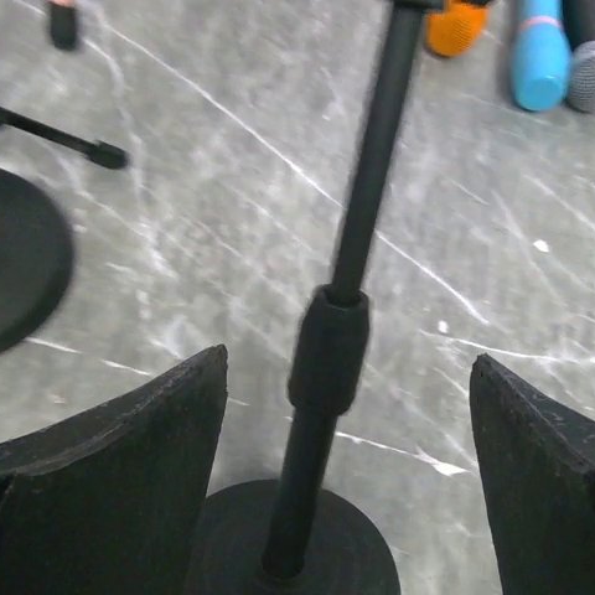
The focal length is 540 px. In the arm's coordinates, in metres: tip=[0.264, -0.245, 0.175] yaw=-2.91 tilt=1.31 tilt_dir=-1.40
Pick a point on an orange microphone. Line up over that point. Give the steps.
Orange microphone: at (454, 25)
Where the gripper would land: (331, 389)
Gap right in the picture ≈ 0.100 m
Gap up in the picture ≈ 0.315 m
Picture right, in the arm's axes = (cos(yaw), sin(yaw)) = (cos(-2.91), sin(-2.91)) = (-0.973, -0.230)
Picture up, in the arm's axes = (-sin(yaw), cos(yaw)) = (0.230, -0.973)
Move = gap right × picture right + gap up × picture up = 0.100 × (-0.973, -0.230) + 0.315 × (0.230, -0.973) = (-0.025, -0.329) m
New position = tip + move = (0.264, -0.245) + (-0.025, -0.329) = (0.239, -0.574) m
Length of the move = √((-0.025)² + (-0.329)²) = 0.330 m
Lined up to begin with (within 0.02 m)? 0.330 ≥ 0.02, so no
